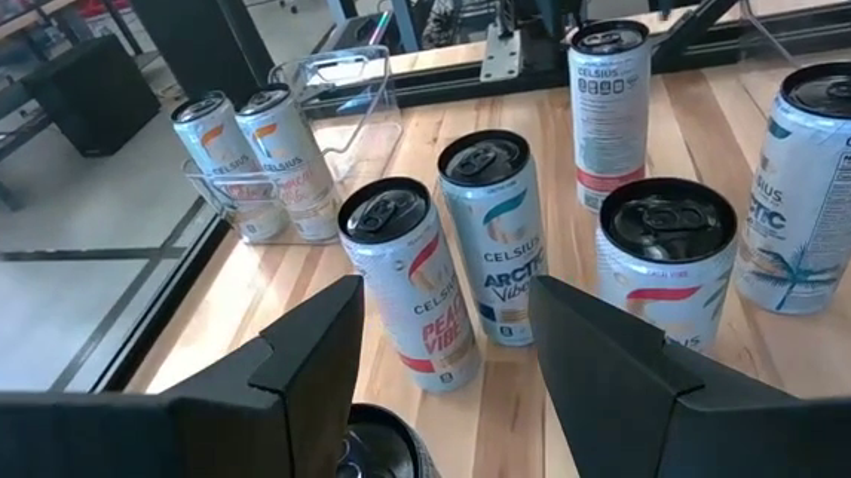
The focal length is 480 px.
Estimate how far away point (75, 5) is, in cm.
341.3
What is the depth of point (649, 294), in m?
0.21
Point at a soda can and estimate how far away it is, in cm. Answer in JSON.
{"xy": [666, 235], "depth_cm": 20.4}
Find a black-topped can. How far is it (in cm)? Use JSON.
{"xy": [609, 48], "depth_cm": 34.1}
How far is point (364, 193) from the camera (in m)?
0.29
